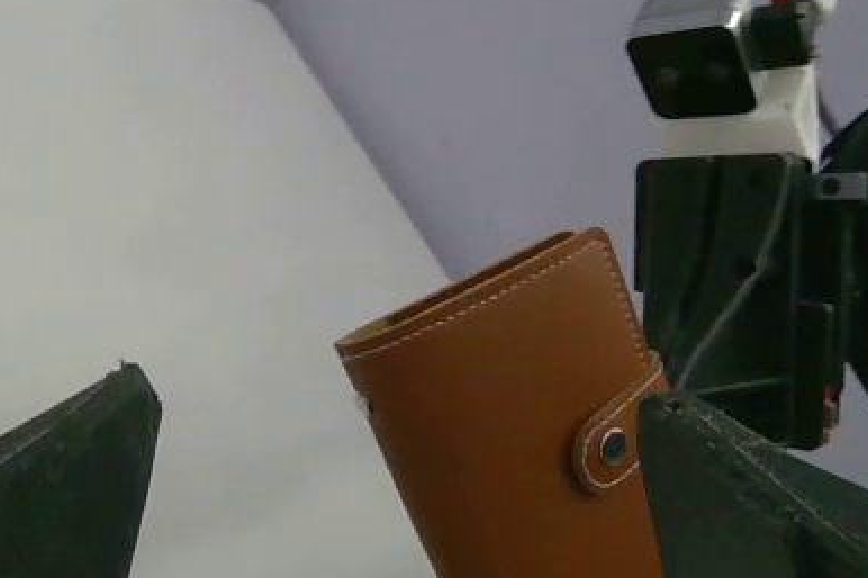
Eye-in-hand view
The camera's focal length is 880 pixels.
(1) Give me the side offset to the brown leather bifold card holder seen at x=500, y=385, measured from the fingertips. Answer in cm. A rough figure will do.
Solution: Close to 2 centimeters right.
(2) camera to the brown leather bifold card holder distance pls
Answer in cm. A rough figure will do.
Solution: 22 centimeters.
